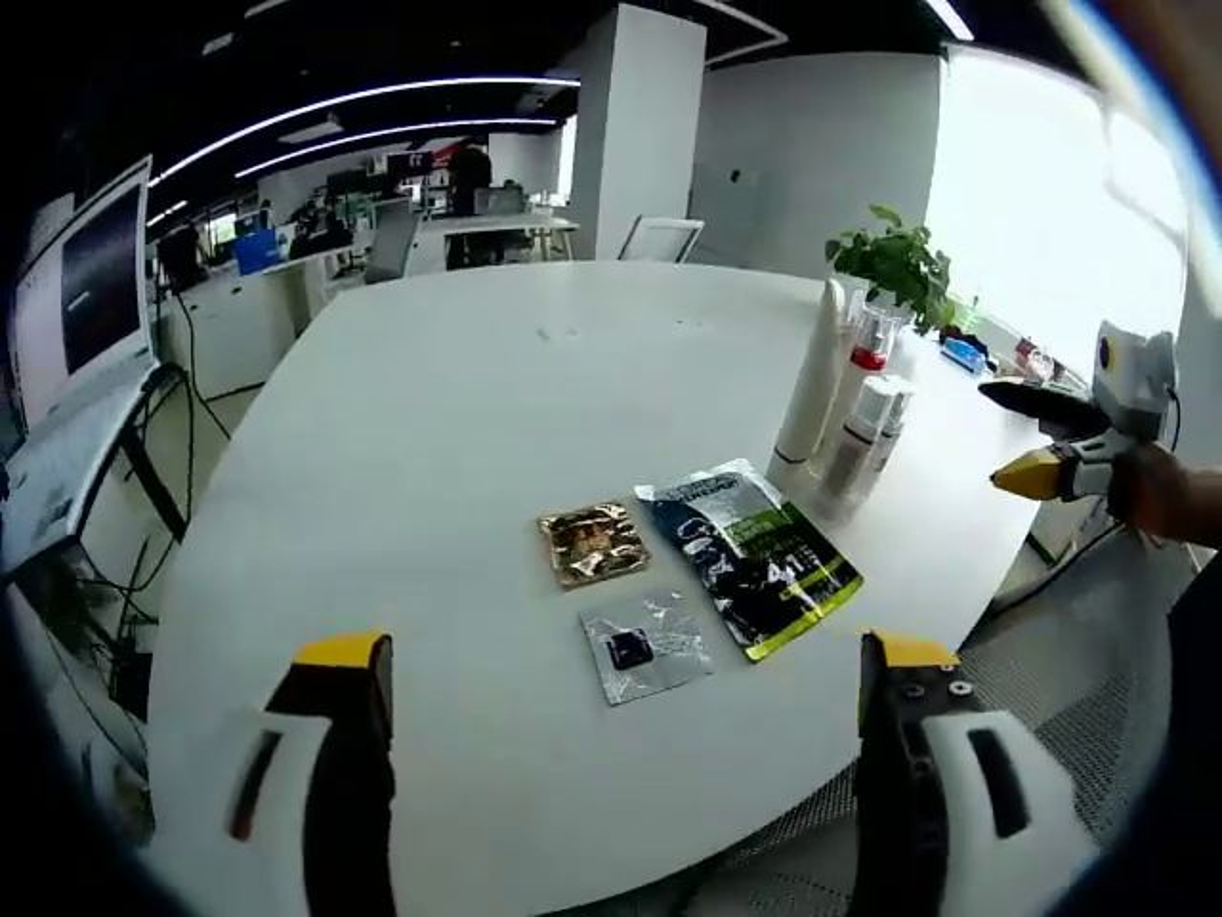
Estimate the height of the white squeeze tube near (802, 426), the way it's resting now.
Approximately 169 millimeters
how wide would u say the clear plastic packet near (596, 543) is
Approximately 61 millimeters
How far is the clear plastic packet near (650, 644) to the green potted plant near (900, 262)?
Approximately 999 millimeters
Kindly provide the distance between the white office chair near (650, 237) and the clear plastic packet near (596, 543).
Approximately 1201 millimeters
